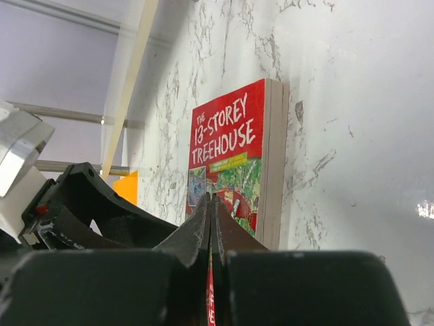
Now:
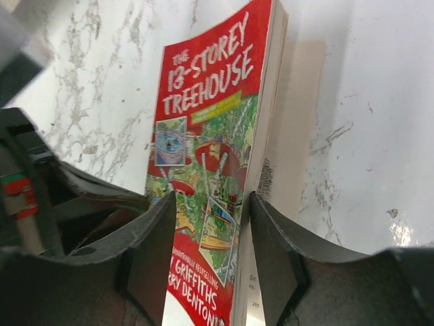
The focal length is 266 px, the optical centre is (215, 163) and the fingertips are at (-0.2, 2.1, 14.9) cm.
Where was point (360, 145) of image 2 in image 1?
[342, 175]
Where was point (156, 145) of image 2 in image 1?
[189, 189]
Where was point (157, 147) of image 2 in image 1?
[189, 191]
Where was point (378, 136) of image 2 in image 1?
[358, 163]
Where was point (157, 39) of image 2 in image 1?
[205, 91]
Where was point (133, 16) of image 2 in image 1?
[193, 76]
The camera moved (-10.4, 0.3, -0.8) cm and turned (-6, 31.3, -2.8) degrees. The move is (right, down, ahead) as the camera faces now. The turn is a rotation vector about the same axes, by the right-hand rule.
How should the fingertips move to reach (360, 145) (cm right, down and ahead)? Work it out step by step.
Match in image 1: (342, 175)
Lens distortion: small
Corrected for the turn = (342, 175) rotated by (6, -31.3, 2.8) degrees = (188, 149)
Disparity in x = 188 - 360 = -172 px
Pixels from centre = 188 - 215 = -27 px
Depth = (focal length * move right - pixels from centre * move ahead) / disparity = (266 * (-10.4) - (-27) * (-0.8)) / (-172) = (-2766.4 - 21.6) / (-172) = -2788 / (-172) = 16.2 cm
Right of the camera = (x - centre x) * depth / focal length = (360 - 215) * 16.2 / 266 = 8.8 cm
Down from the camera = (y - centre y) * depth / focal length = (145 - 163) * 16.2 / 266 = -1.1 cm
From the fingertips = (right, down, depth) - fingertips = (8.8, -1.1, 16.2) - (-0.2, 2.1, 14.9) = (9.0, -3.2, 1.3) cm
Between the fingers? no
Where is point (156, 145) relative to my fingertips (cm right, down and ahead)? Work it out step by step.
Match in image 1: (189, 189)
Lens distortion: small
Corrected for the turn = (189, 189) rotated by (6, -31.3, 2.8) degrees = (15, 157)
Disparity in x = 15 - 156 = -141 px
Pixels from centre = 15 - 215 = -200 px
Depth = (focal length * move right - pixels from centre * move ahead) / disparity = (266 * (-10.4) - (-200) * (-0.8)) / (-141) = (-2766.4 - 160) / (-141) = -2926.4 / (-141) = 20.8 cm
Right of the camera = (x - centre x) * depth / focal length = (156 - 215) * 20.8 / 266 = -4.6 cm
Down from the camera = (y - centre y) * depth / focal length = (145 - 163) * 20.8 / 266 = -1.4 cm
From the fingertips = (right, down, depth) - fingertips = (-4.6, -1.4, 20.8) - (-0.2, 2.1, 14.9) = (-4.4, -3.5, 5.9) cm
Between the fingers? no
